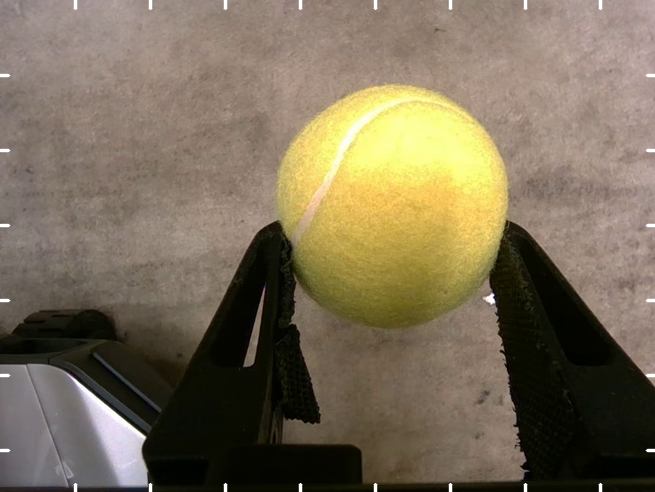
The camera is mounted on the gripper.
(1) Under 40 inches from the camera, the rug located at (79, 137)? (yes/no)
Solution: yes
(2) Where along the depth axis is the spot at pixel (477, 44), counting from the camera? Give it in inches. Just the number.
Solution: 21.2
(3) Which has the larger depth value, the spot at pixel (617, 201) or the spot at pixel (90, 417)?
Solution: spot at pixel (617, 201)
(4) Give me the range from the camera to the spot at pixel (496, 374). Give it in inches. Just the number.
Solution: 21.6
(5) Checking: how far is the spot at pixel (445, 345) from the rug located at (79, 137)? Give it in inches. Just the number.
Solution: 20.7
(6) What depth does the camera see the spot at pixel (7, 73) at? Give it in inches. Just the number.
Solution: 22.4
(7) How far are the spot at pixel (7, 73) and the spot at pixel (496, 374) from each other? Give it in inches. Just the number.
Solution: 28.2
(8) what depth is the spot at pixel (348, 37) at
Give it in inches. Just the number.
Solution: 21.6
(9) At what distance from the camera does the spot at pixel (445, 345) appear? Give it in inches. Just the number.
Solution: 21.7
